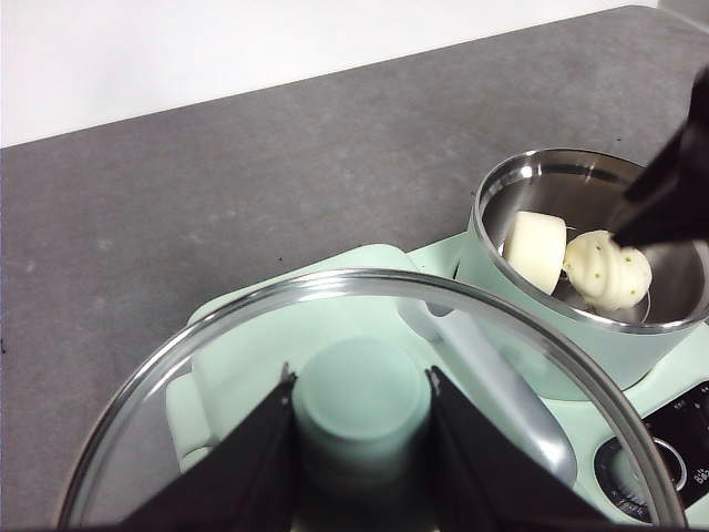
1. Is point <167, 372> in excess of 30 cm from the lens? (Y/N)
N
2. Let me know the depth of point <283, 126>. [centimetres] Round it.
61
3. Tell me the distance from the viewpoint to point <170, 372>. [centimetres] Round it.
16
4. Depth of point <569, 141> from the viewer in centimetres? Round it.
62
5. Answer this for the image: point <628, 453> closer to the camera than point <284, 134>? (Y/N)
Y
6. Point <255, 118> is how far from the camera in centimetres? Round it.
62
7. Give the 3D distance separating point <284, 134> and point <569, 141>. [centimetres] Round it.
35
